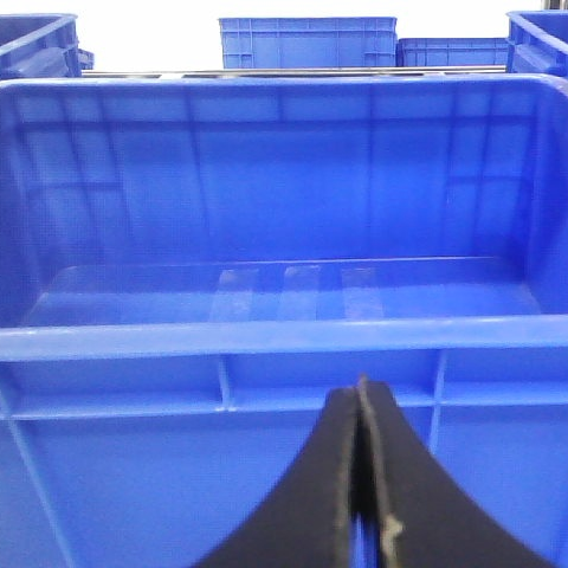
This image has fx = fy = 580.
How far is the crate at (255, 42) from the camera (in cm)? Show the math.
True size ≈ 32.2 cm
Edges: (223, 43), (395, 43)
Size in the image = 395 − 223 = 172 px
Depth = focal length × true size / size in the image = 580 × 32.2 / 172 = 108.6 cm
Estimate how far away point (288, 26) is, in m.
1.080
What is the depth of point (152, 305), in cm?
44.2
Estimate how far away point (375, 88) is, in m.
0.419
